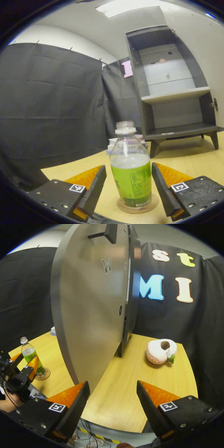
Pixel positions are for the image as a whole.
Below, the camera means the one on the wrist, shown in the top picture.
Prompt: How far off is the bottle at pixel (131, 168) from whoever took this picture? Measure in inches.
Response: ~4.3 inches

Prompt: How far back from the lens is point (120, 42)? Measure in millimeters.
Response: ~2155 millimeters

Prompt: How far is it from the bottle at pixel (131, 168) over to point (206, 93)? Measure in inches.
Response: ~23.0 inches

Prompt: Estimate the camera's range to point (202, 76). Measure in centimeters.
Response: ~34.1 centimeters

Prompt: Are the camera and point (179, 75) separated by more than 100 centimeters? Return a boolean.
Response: False

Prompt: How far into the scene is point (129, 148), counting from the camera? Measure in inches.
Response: ~5.0 inches

